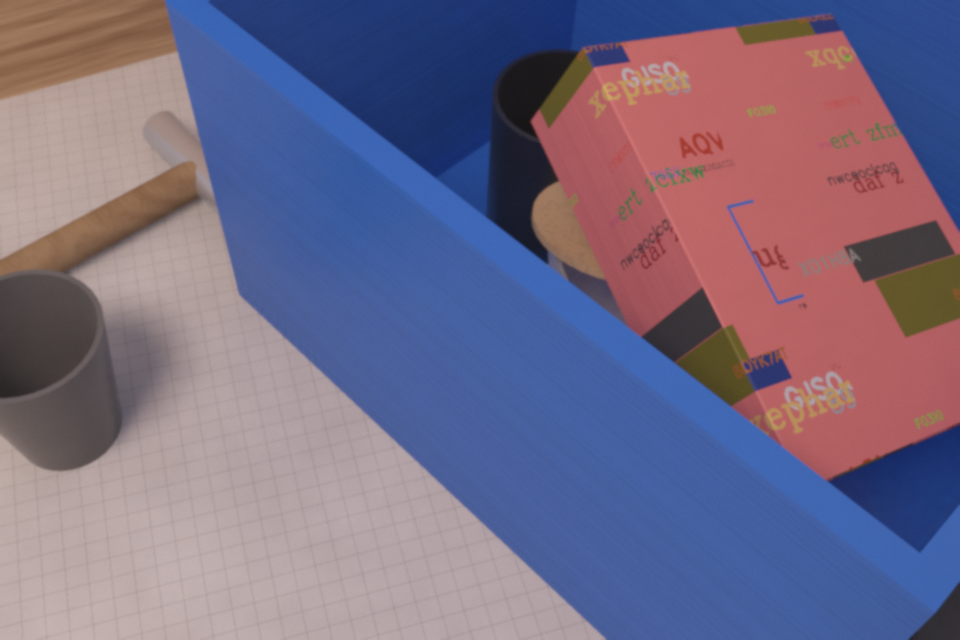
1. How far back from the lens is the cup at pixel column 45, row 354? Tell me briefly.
The depth is 59.4 cm.
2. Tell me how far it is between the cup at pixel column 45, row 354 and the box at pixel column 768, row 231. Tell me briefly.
39.6 cm
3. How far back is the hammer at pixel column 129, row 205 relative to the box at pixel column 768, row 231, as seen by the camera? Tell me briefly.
22.0 cm, approximately.
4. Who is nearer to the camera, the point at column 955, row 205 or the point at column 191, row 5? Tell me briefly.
The point at column 191, row 5 is nearer the lens.
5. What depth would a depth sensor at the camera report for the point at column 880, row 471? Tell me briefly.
Approximately 59.9 cm.
